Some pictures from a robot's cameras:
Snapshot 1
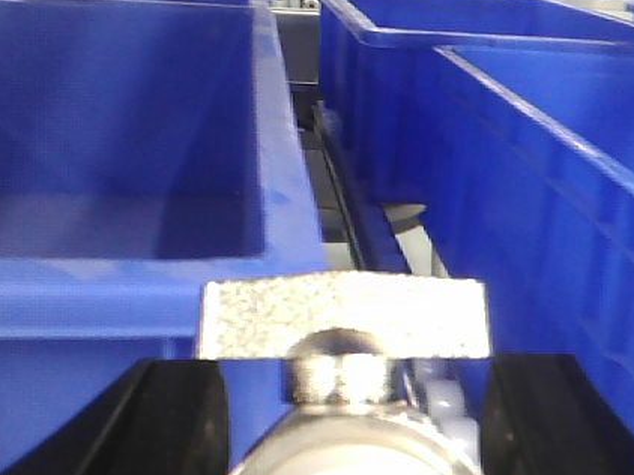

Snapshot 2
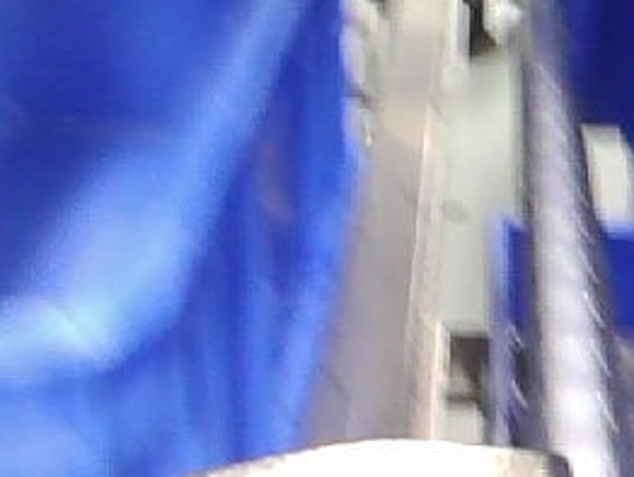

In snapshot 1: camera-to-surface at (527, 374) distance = 0.104 meters
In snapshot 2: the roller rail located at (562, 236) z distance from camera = 0.531 meters
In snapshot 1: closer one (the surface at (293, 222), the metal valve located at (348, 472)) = the metal valve located at (348, 472)
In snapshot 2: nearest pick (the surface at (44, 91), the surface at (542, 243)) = the surface at (542, 243)
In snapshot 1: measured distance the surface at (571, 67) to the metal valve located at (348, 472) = 0.604 meters
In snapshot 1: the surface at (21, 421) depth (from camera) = 0.220 meters
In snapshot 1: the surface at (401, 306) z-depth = 0.103 meters
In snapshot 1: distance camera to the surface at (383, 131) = 0.661 meters
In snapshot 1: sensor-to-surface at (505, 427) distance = 0.096 meters
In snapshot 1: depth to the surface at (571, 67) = 0.621 meters
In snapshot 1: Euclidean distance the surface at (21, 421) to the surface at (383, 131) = 0.487 meters
